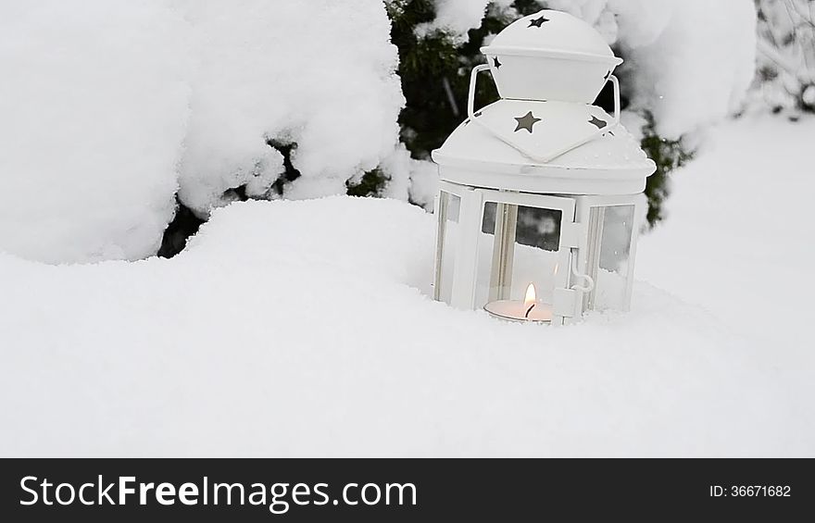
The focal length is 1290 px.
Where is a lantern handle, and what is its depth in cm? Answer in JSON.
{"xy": [524, 149], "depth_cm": 79.2}
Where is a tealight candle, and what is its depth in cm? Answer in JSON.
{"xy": [521, 308], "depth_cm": 85.9}
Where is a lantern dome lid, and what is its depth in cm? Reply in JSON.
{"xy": [549, 148], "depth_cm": 79.1}
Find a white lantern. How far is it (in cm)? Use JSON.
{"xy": [541, 182], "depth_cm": 79.4}
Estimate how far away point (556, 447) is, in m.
0.680
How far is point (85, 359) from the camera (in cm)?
70.3
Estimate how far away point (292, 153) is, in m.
1.007
